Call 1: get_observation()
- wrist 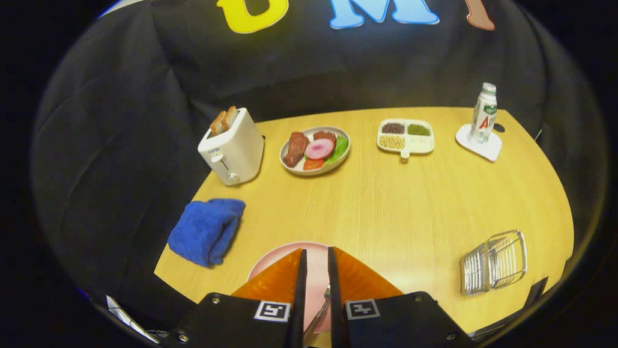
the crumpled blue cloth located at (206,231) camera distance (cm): 36.5
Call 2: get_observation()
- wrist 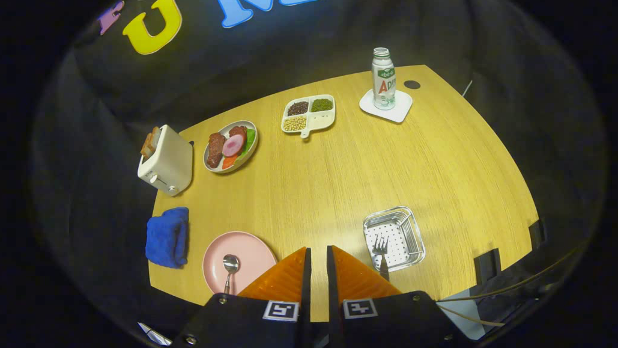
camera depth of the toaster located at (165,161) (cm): 47.2
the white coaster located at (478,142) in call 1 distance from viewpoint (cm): 39.8
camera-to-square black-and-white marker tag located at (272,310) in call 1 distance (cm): 6.3
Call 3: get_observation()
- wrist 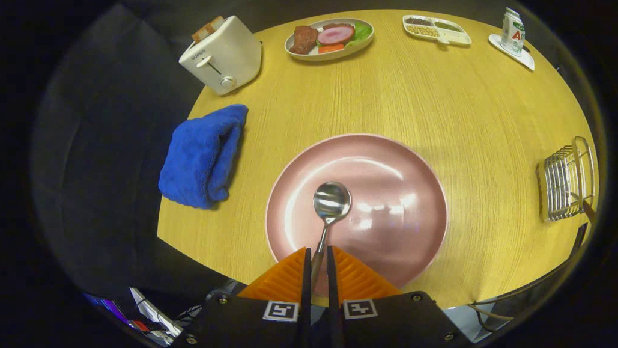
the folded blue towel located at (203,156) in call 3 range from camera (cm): 25.5
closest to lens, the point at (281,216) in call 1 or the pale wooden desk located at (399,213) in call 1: pale wooden desk located at (399,213) in call 1
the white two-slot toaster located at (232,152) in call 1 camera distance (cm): 47.3
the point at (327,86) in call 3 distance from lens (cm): 29.9
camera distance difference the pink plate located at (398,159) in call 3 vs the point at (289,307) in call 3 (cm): 13.8
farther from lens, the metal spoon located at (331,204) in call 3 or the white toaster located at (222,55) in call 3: white toaster
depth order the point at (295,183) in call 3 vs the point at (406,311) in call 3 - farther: point at (295,183) in call 3
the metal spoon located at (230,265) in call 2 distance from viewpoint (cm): 37.0
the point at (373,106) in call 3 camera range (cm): 25.5
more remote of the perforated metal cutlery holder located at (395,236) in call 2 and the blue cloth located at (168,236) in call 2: blue cloth
